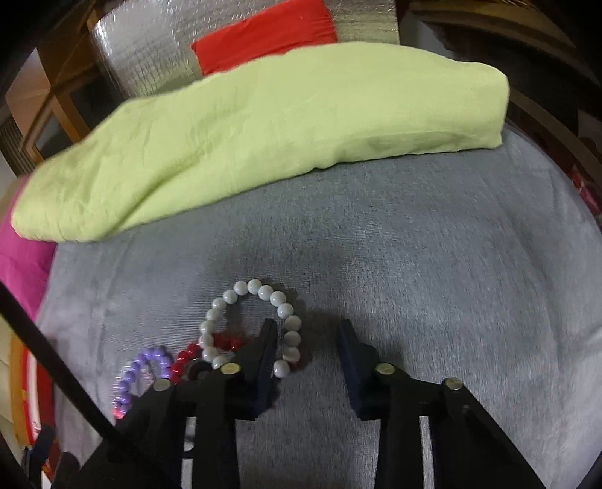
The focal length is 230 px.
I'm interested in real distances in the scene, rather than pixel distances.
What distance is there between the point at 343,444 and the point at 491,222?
0.190 m

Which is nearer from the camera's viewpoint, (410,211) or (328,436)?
(328,436)

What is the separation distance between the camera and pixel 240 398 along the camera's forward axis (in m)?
0.069

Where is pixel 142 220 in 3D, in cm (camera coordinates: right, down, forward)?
(-20.0, -5.5, 23.0)

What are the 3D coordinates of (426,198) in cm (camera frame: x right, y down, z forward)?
(9.8, -5.3, 16.3)

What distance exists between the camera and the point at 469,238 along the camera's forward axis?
139 mm

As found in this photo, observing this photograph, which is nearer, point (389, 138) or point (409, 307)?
point (409, 307)

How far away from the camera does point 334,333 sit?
0.419ft

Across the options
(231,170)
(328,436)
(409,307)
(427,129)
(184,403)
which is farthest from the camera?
(231,170)

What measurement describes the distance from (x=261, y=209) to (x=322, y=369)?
135 millimetres

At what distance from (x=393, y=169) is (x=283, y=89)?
13.6cm

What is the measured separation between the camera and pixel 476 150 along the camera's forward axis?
184mm

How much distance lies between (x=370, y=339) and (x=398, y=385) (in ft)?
0.173

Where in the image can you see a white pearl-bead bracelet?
(259, 323)

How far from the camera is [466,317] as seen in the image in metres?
0.114

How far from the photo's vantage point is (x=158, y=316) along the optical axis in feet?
0.521

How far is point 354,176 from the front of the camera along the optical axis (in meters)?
0.188

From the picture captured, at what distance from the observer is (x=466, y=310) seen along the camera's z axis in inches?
4.57
